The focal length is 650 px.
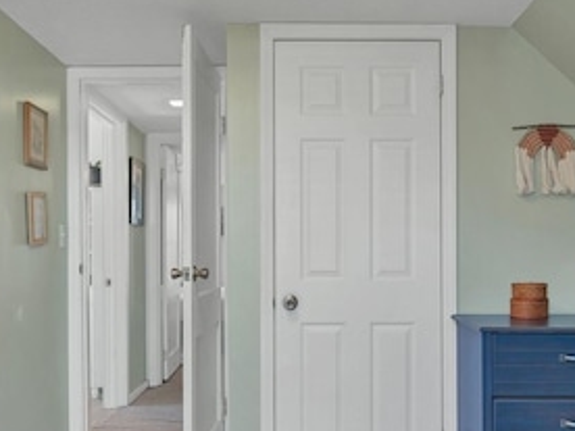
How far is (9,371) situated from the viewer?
276 cm

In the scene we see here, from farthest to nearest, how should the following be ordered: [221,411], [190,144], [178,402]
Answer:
1. [178,402]
2. [221,411]
3. [190,144]

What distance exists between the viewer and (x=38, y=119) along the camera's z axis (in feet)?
10.1

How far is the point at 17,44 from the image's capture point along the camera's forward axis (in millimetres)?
2907

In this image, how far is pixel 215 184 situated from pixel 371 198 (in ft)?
2.75

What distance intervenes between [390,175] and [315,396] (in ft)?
3.33

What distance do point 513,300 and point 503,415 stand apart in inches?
21.2

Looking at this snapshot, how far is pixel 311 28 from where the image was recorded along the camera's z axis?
286 centimetres

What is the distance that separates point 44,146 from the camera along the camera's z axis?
3.14m

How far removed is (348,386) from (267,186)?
36.9 inches

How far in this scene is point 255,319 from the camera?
9.29 ft

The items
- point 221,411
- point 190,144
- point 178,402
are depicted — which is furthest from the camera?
point 178,402

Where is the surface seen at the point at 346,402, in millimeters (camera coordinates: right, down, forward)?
(261, 821, 2776)

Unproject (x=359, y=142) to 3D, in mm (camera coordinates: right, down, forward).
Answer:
(314, -308, 2836)

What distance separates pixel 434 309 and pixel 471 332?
0.33 metres

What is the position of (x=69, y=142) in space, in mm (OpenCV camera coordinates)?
(-1131, -370, 3482)

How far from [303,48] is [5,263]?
1.55 metres

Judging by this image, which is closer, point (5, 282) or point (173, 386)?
point (5, 282)

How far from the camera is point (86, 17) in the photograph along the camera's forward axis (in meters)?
2.81

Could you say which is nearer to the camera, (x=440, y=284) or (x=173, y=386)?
(x=440, y=284)

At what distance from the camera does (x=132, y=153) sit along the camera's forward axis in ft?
16.6

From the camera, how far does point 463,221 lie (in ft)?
9.24

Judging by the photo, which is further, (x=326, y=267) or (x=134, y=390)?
(x=134, y=390)
